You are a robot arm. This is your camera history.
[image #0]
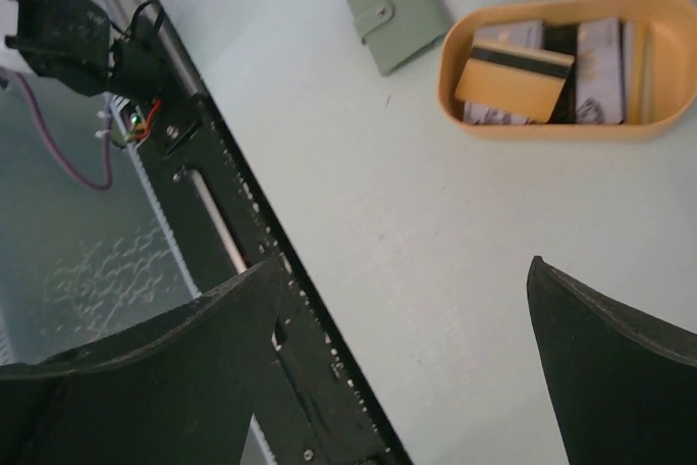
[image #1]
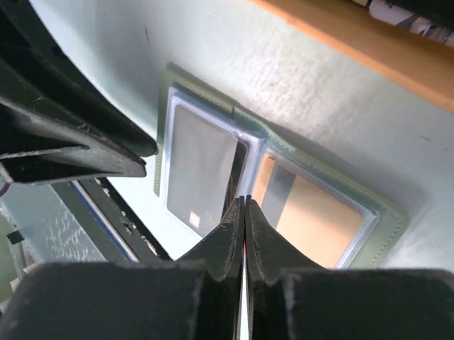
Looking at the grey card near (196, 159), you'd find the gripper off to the right in this shot.
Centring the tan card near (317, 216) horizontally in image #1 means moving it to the left.
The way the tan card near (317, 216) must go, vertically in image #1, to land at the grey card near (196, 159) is up.
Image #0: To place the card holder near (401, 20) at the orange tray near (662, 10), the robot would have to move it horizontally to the right in the image.
